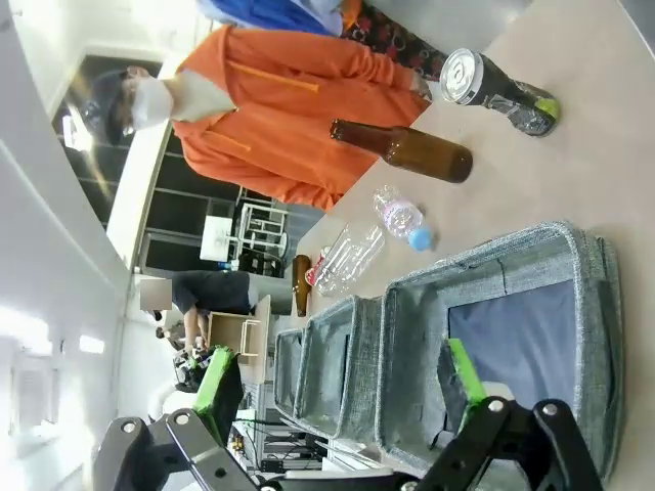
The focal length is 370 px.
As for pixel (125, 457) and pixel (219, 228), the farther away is pixel (219, 228).
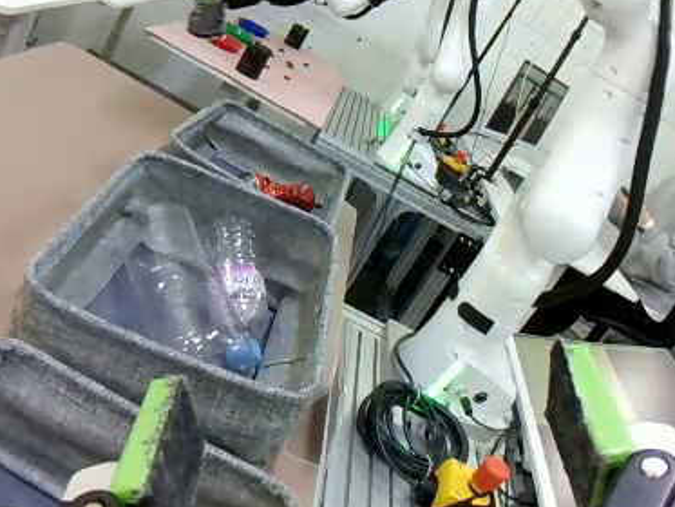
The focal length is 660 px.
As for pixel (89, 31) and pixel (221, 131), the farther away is pixel (89, 31).
